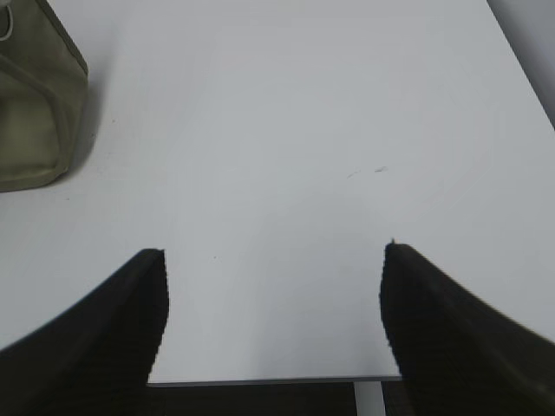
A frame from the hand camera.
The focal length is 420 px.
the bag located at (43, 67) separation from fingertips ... 37 cm
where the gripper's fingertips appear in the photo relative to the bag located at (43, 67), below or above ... below
